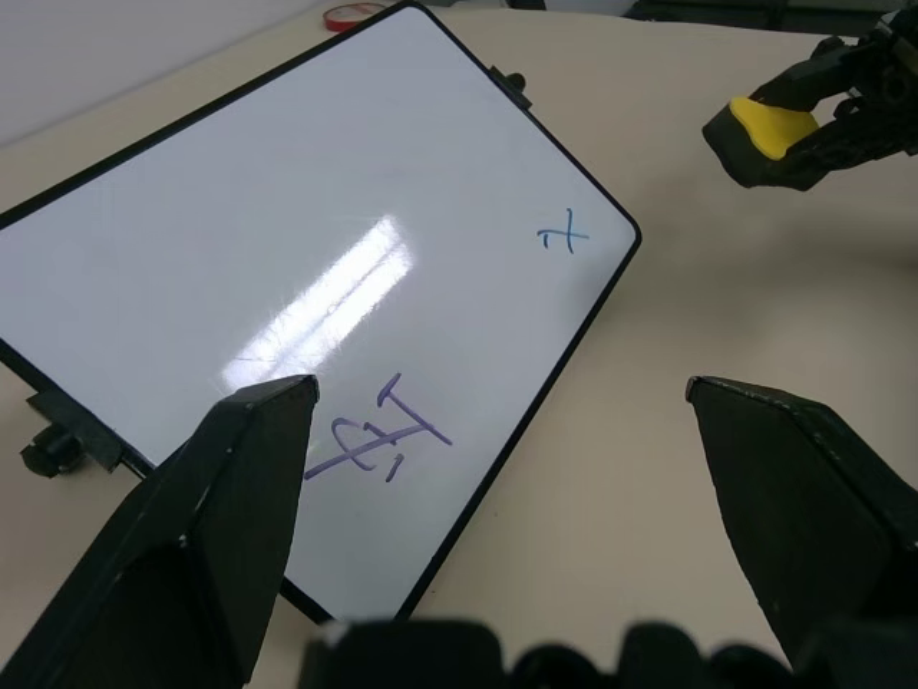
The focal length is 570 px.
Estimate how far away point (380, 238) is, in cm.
27.0
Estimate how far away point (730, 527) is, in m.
0.090
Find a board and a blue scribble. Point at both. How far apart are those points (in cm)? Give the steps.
Board: pixel (362, 221), depth: about 26.8 cm
Blue scribble: pixel (542, 233), depth: about 32.8 cm
Difference in the image plane: about 9.5 cm
Depth difference = 32.8 - 26.8 = 6.0 cm
Straight-line distance = sqrt(difference in the image plane^2 + depth difference^2) = sqrt(9.5^2 + 6.0^2) = 11.2 cm
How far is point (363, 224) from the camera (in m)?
0.268
